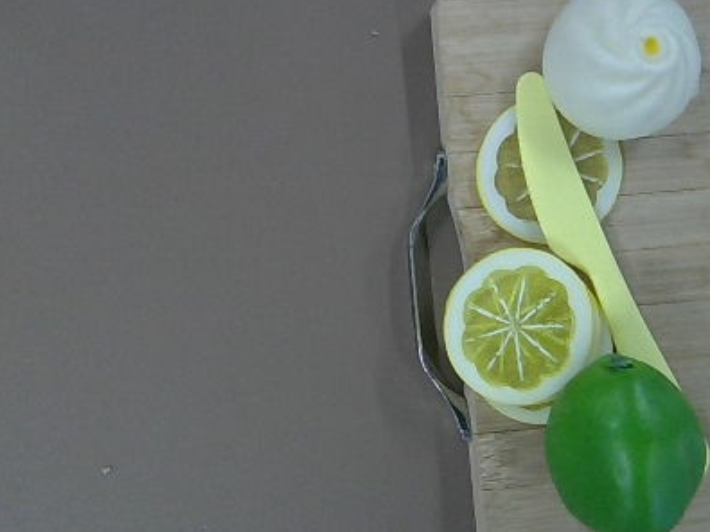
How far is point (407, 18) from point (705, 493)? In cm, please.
22.7 centimeters
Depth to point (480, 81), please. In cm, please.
32.4 centimeters
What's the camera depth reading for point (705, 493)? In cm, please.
33.9 centimeters
